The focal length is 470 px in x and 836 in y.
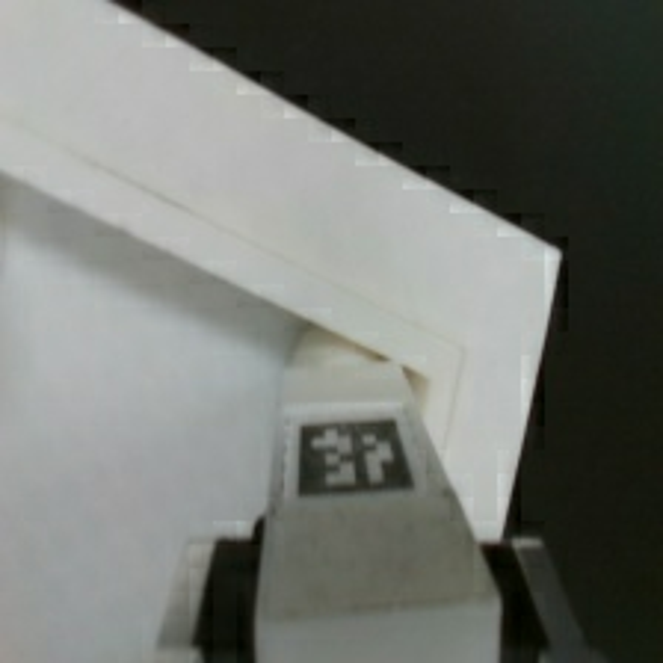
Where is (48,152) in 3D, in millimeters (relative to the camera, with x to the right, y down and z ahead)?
(-66, -22, 107)

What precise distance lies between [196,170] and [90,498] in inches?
3.00

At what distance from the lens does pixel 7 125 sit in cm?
10.6

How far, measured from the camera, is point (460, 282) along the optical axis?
121mm

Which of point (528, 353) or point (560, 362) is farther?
point (560, 362)

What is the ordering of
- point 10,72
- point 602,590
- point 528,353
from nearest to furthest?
point 10,72, point 528,353, point 602,590

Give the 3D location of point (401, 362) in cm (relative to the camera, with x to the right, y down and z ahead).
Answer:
(1.7, 0.5, 12.3)

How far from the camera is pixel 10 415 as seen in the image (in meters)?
0.141

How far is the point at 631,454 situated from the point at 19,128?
7.57 inches

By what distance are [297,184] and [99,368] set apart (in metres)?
0.073

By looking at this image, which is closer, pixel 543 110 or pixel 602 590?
pixel 543 110

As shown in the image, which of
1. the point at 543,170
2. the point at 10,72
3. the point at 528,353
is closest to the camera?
the point at 10,72

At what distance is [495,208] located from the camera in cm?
14.8

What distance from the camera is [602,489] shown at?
0.543 ft

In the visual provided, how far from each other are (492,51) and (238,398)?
3.87 inches

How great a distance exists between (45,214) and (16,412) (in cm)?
3.6

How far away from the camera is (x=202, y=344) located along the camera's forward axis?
0.470 ft

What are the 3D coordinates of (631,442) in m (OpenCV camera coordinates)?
(0.104, 0.023, 0.164)

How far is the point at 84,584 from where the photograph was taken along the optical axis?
150mm

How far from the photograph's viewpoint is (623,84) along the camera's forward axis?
5.79 inches

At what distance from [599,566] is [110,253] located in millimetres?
175

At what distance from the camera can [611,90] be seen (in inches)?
5.78
